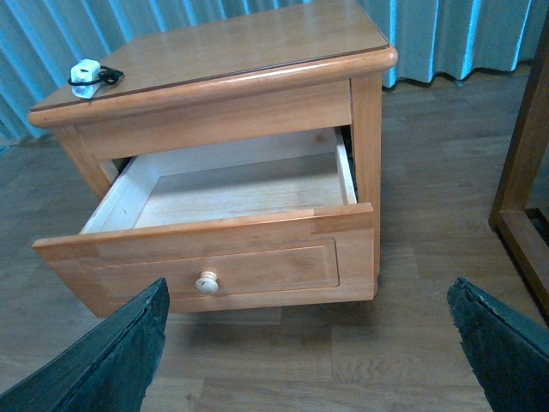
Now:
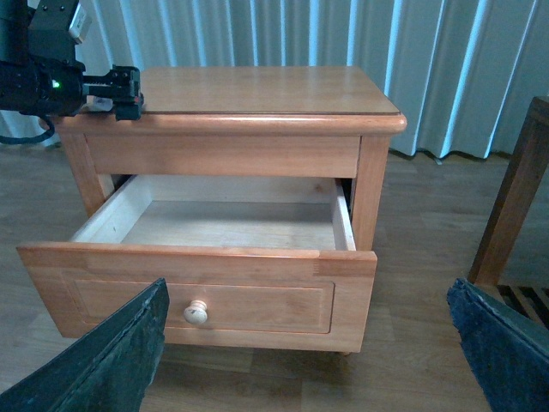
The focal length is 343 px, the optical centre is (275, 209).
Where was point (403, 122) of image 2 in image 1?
[393, 55]
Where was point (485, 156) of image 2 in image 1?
[512, 68]
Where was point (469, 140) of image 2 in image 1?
[493, 54]
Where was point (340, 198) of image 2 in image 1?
[339, 148]
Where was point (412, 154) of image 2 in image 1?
[429, 80]
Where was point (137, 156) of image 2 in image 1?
[130, 138]
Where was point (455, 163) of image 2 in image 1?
[477, 82]
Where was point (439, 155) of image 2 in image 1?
[460, 76]
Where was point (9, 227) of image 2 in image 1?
[44, 218]
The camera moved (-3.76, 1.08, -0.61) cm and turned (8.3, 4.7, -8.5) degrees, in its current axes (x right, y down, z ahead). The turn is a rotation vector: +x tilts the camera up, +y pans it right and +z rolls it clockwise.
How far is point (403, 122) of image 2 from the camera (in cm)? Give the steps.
Same point in image 1: (393, 55)
Lens distortion: small
Without the rotation = (393, 55) rotated by (-8.3, -4.7, 8.5) degrees = (374, 130)
Shift in x = 374 - 403 = -29 px
Pixels from centre = 374 - 275 = 99 px
Depth = (focal length * move right - pixels from centre * move ahead) / shift = (343 * (-3.76) - 99 * (-0.61)) / (-29) = (-1289.68 - (-60.39)) / (-29) = -1229.29 / (-29) = 42.4 cm
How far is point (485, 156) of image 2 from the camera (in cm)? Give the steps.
Same point in image 1: (512, 68)
Lens distortion: small
Without the rotation = (512, 68) rotated by (-8.3, -4.7, 8.5) degrees = (477, 159)
Shift in x = 477 - 485 = -8 px, too small to triangulate
Depth ≈ 143.6 cm
